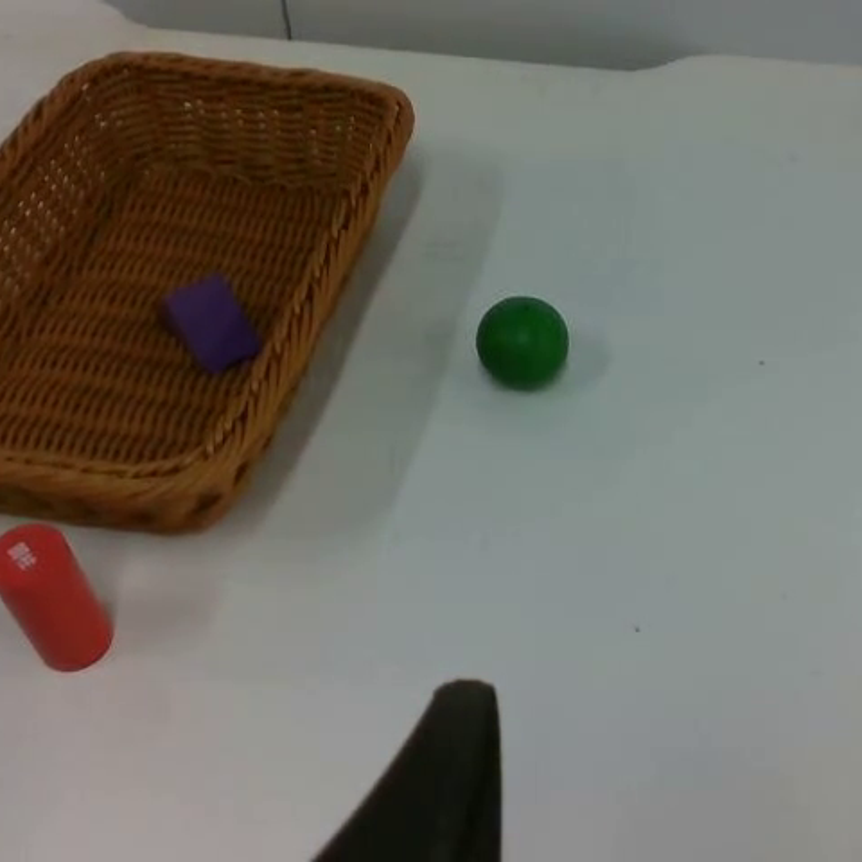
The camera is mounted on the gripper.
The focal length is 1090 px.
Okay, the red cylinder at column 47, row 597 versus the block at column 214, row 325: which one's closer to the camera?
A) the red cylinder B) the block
A

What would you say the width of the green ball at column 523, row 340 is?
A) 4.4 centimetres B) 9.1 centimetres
A

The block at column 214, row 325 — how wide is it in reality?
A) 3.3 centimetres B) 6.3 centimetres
A

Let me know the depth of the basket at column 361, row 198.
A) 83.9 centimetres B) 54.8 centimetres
B

